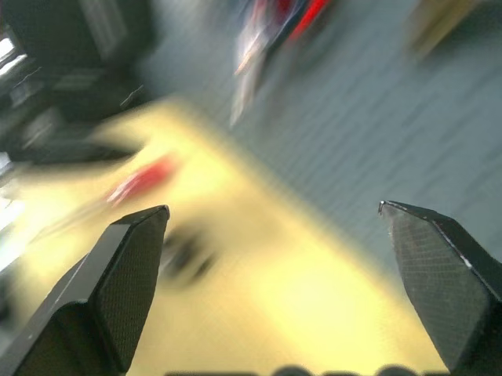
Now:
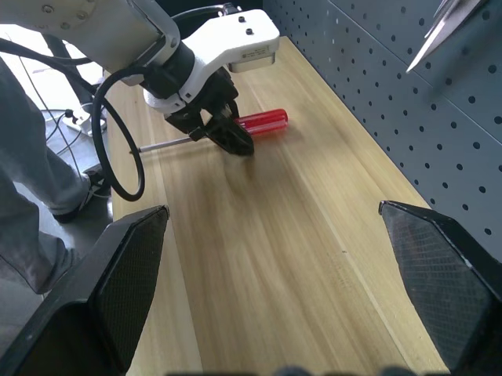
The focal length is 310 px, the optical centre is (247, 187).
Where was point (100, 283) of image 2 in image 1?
on the gripper
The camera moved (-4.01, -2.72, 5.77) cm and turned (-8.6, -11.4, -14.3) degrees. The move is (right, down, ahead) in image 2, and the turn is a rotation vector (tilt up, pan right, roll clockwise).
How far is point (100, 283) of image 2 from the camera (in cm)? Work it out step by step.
In image 1: it moves with the camera, so can't triangulate
Depth by eye ≈ 6.2 cm
